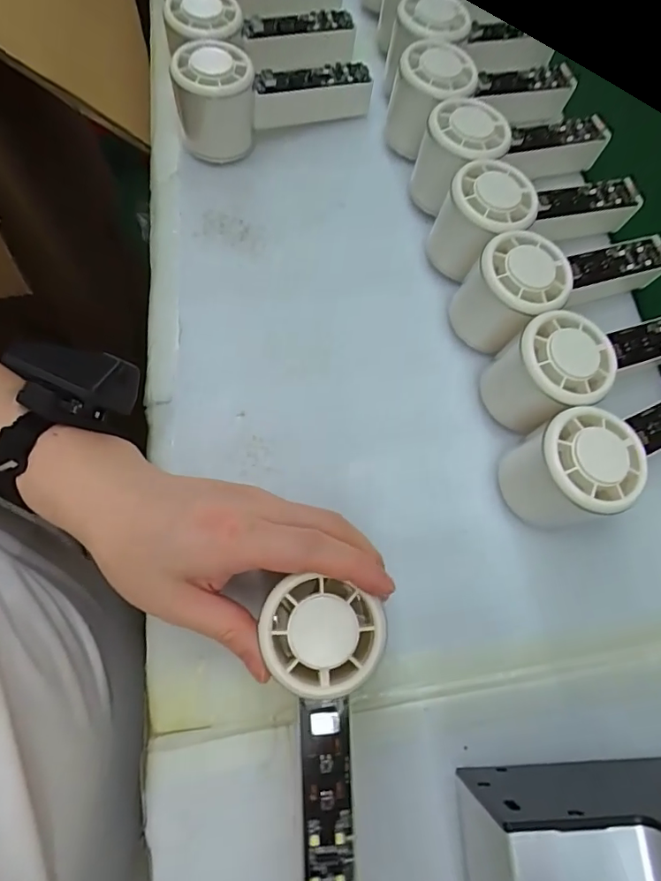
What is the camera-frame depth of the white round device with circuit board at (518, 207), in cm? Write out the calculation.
Edges: (425, 250), (633, 181)
Real size parallel to the image plane: about 15.3 cm
Size in the image = sqrt((633 - 425)^2 + (250 - 181)^2) = 219 px
Focal length: about 500 px
Depth = focal length * real size / size in the image = 500 * 15.3 / 219 = 34.9 cm
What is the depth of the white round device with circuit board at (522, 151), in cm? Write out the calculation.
Edges: (409, 189), (606, 125)
Real size parallel to the image plane: about 15.4 cm
Size in the image = sqrt((606 - 409)^2 + (189 - 125)^2) = 207 px
Depth = focal length * real size / size in the image = 500 * 15.4 / 207 = 37.2 cm
